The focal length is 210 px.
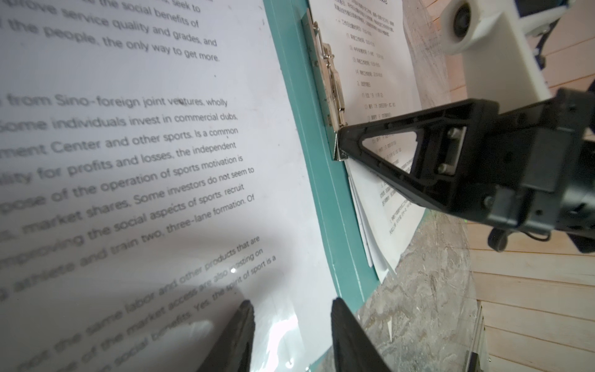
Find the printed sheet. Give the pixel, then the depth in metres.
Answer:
(129,161), 0.073 metres

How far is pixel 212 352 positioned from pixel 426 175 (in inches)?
5.76

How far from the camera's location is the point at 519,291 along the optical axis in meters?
0.556

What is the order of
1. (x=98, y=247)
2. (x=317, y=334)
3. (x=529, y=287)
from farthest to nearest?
(x=529, y=287)
(x=317, y=334)
(x=98, y=247)

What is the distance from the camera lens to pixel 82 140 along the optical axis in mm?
66

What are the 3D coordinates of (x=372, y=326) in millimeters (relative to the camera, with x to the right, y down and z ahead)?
(69, 107, 176)

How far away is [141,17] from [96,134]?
0.047 m

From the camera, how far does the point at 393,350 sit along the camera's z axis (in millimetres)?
199

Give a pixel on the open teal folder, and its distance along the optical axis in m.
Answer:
[328, 199], 0.148 m

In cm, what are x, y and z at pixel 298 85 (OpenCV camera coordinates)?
(0.5, -6.6, 13.8)

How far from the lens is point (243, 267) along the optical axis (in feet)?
0.325

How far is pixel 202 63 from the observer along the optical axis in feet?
0.313

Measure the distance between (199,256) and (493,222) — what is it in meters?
0.141

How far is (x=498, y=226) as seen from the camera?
10.4 cm

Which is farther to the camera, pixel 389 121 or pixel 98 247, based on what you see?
pixel 389 121

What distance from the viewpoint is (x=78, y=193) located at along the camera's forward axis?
0.064 m

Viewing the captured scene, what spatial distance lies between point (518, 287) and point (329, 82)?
2.535 ft

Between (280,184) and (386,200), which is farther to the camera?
(386,200)

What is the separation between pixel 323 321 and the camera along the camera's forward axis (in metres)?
0.131
